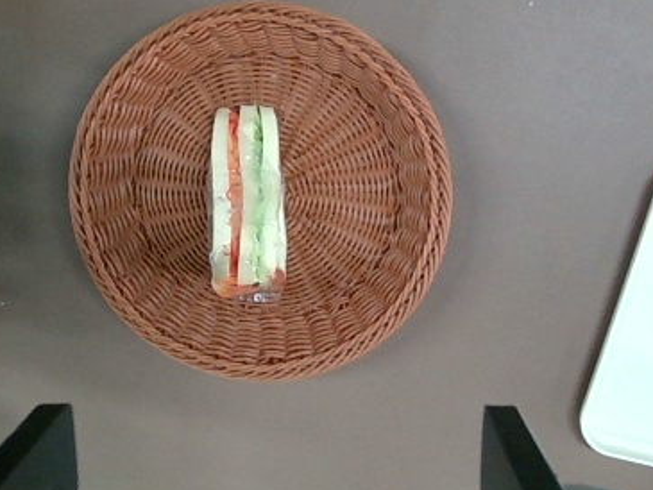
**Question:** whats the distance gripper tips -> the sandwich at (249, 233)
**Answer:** Around 0.320 m, I'd say.

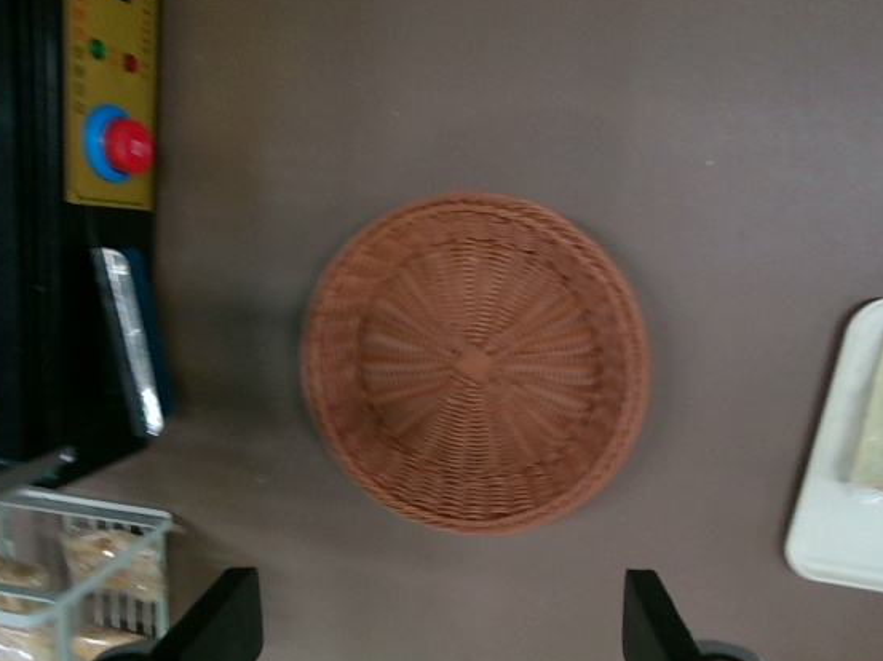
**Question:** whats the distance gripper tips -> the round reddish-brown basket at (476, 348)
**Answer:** Around 0.400 m, I'd say.

